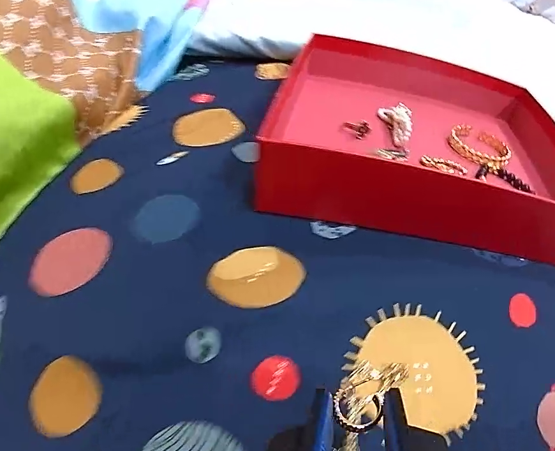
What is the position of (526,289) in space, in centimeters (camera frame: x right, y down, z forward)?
(14.7, 3.4, 19.7)

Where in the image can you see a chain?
[356,426]

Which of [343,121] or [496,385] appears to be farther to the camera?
[343,121]

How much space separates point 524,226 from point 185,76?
0.355 meters

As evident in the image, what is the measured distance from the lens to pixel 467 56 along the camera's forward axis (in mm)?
450

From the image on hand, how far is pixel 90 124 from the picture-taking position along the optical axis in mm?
304

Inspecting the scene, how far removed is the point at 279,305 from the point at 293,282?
0.016 m

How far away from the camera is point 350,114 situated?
33.6cm

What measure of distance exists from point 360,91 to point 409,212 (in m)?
0.210

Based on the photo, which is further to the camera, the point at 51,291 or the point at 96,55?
the point at 96,55

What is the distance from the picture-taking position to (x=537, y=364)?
162mm

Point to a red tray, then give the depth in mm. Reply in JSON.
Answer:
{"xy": [420, 215], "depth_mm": 212}

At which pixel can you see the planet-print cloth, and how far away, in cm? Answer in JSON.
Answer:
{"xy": [133, 292], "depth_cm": 18.5}

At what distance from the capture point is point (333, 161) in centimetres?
19.9

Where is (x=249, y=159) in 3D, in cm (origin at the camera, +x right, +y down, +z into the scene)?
(-2.1, -4.7, 27.3)

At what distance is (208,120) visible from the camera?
31.6 centimetres

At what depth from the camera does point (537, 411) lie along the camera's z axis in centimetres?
14.3

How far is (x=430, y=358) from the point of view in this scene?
0.544ft

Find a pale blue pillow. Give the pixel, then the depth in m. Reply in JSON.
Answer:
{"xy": [356, 5], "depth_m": 0.565}

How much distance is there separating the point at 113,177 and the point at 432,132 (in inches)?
10.47

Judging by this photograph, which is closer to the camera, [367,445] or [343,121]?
[367,445]
